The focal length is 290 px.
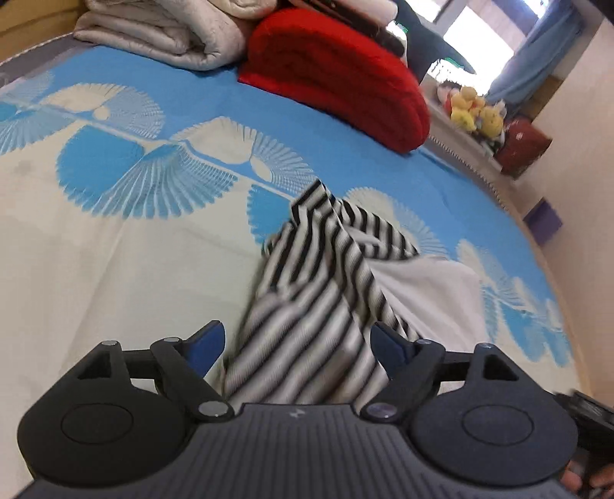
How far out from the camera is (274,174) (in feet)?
1.444

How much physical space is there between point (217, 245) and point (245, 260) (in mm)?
35

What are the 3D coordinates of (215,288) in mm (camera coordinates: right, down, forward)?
(-83, 31, 276)

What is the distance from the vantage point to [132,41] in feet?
1.644

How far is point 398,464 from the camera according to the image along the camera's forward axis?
0.136 feet

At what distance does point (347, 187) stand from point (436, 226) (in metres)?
0.253

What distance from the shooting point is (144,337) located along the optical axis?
21.3cm

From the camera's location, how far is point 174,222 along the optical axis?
0.299 m

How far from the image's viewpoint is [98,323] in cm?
19.7

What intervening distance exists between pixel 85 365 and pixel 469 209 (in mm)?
1018

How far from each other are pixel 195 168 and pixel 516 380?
40.2cm

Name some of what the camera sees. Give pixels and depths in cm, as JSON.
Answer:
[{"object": "bedspread", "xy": [114, 268], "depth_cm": 23.3}, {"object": "striped garment", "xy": [326, 276], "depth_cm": 25.2}]

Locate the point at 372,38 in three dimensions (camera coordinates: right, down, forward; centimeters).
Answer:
(21.2, -62.5, 62.0)

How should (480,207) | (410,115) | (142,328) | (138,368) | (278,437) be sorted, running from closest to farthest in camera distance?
(278,437) < (138,368) < (142,328) < (410,115) < (480,207)

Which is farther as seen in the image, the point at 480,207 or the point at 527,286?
the point at 480,207

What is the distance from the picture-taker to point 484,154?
4.113 ft

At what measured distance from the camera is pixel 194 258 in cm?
28.5

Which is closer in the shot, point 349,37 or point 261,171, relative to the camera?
point 261,171
